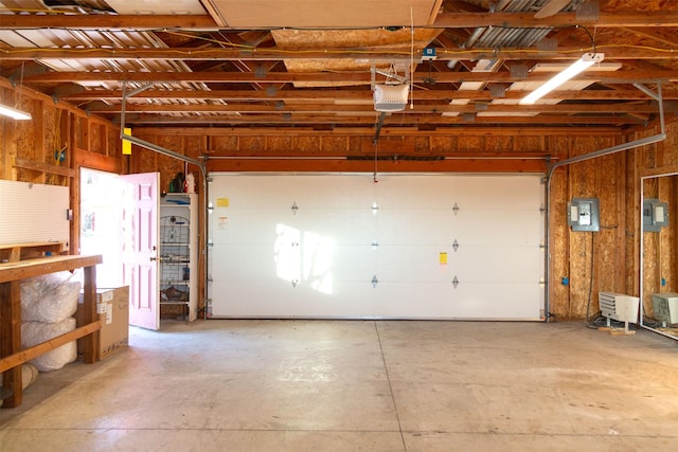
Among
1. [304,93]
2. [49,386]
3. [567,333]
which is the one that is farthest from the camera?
[567,333]

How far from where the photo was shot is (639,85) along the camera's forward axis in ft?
14.1

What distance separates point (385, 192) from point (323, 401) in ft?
12.4

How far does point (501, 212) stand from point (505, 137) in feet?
4.13

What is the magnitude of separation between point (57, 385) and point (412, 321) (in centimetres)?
466

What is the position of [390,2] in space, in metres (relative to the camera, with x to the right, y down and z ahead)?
(0.33, -1.45, 2.58)

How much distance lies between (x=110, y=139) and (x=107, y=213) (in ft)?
6.58

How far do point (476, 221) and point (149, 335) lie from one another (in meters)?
5.17

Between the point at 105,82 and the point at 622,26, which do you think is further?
the point at 105,82

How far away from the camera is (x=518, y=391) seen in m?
3.70

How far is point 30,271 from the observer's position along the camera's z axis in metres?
3.48

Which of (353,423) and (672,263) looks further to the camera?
(672,263)

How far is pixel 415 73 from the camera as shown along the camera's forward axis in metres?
4.04

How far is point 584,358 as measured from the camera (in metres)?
4.62

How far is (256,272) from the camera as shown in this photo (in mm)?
6492

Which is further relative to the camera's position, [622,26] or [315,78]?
[315,78]

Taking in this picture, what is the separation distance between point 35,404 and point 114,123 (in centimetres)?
423

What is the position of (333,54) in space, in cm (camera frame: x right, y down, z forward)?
(-5, -149, 347)

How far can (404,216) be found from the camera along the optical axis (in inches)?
255

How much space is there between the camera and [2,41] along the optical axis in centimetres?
346

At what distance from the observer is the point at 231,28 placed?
117 inches

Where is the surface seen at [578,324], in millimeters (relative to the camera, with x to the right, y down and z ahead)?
(3724, 1529, 6191)

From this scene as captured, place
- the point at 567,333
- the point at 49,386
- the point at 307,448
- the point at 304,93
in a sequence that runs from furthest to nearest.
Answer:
the point at 567,333
the point at 304,93
the point at 49,386
the point at 307,448
